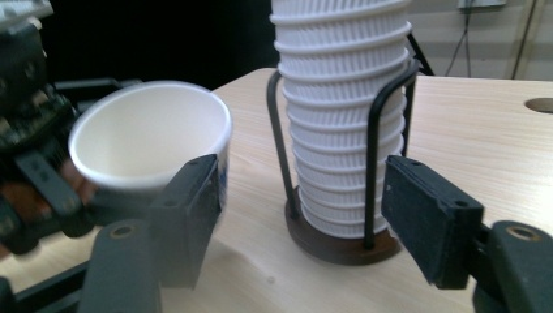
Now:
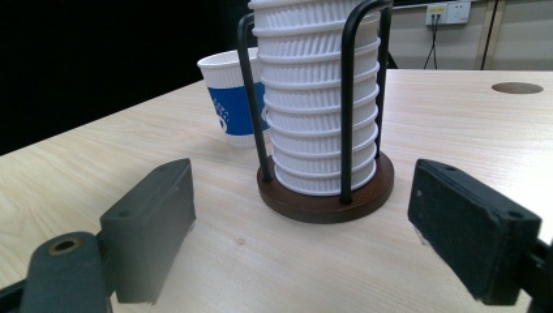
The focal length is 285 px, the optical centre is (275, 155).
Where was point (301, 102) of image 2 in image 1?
[328, 162]
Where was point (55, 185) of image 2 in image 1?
hidden
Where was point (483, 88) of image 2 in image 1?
[514, 104]
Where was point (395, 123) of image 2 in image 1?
[419, 147]
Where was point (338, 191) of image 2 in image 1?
[361, 234]
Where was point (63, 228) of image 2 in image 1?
hidden
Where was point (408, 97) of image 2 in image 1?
[434, 114]
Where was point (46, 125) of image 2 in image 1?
hidden
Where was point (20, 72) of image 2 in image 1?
[59, 78]
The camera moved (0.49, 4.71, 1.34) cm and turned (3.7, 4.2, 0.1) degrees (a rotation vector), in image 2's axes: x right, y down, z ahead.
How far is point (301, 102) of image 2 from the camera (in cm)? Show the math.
Same point in image 1: (328, 162)
Lens distortion: small
Without the rotation = (328, 162) rotated by (-3.7, -4.2, -0.1) degrees = (307, 180)
Shift in y = 180 - 102 = 78 px
Pixels from centre = 180 - 155 = 25 px
Depth = (focal length × move down - pixels from centre × move ahead) / shift = (285 × 4.71 - 25 × 1.34) / 78 = (1342.35 - 33.5) / 78 = 1308.85 / 78 = 16.8 cm
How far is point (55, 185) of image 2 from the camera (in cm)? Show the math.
Same point in image 1: hidden, so can't triangulate
Estimated depth ≈ 28.8 cm
